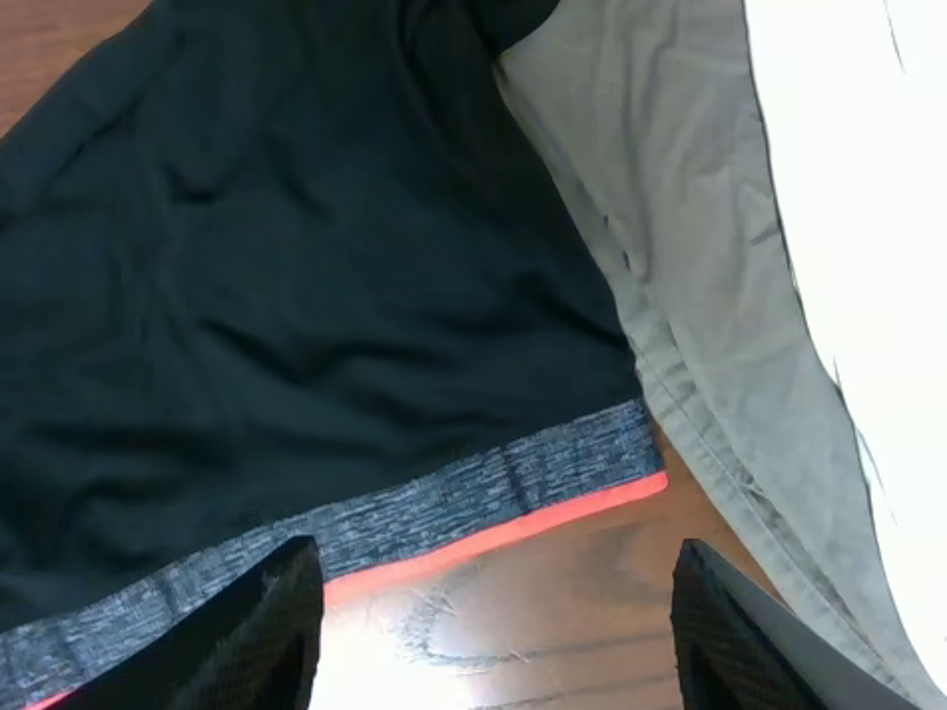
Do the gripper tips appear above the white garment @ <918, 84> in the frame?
no
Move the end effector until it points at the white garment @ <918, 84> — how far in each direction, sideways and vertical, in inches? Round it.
right by 8, up by 2
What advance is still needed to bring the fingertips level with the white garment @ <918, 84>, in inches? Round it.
11
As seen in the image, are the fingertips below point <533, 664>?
no
